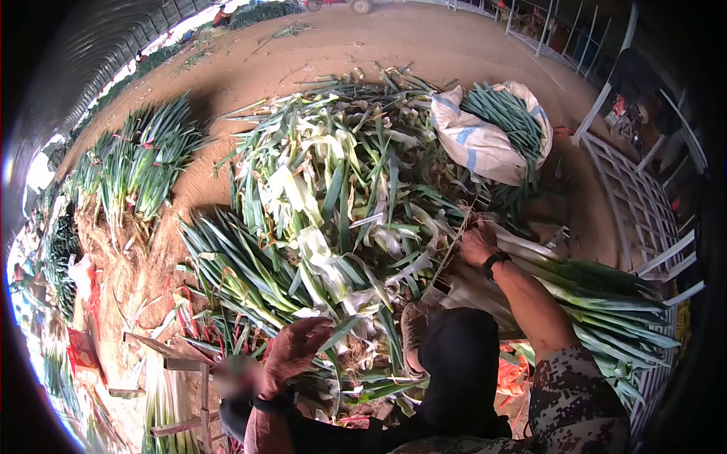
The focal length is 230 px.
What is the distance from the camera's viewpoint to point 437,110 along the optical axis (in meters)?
0.95

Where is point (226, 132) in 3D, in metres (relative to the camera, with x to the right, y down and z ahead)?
(-0.902, -0.627, 1.289)

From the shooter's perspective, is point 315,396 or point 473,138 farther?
point 473,138

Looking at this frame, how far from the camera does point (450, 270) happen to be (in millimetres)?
542

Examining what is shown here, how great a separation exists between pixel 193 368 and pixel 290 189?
0.72 m

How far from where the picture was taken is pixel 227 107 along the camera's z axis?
1511 millimetres

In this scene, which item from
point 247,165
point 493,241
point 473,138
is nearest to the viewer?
point 493,241

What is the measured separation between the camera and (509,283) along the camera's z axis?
33.6 centimetres

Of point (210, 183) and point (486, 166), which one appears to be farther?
point (210, 183)

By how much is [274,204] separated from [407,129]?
733 millimetres

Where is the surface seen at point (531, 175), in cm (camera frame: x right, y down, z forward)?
(80.7, -23.5, 85.6)

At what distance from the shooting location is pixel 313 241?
706 millimetres

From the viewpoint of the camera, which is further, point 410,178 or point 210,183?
point 210,183

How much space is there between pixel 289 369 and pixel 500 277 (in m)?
0.40

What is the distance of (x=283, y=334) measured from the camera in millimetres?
334

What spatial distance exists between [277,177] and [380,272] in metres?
0.51

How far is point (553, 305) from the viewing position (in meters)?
0.24

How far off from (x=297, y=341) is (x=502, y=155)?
96.7cm

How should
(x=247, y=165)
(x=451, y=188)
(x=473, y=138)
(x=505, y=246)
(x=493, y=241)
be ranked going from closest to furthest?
(x=493, y=241) → (x=505, y=246) → (x=473, y=138) → (x=451, y=188) → (x=247, y=165)

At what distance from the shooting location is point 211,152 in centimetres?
125.2

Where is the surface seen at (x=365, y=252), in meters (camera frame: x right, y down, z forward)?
(0.020, 0.097, 0.835)

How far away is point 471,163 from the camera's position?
37.32 inches

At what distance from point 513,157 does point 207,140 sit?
72.10 inches
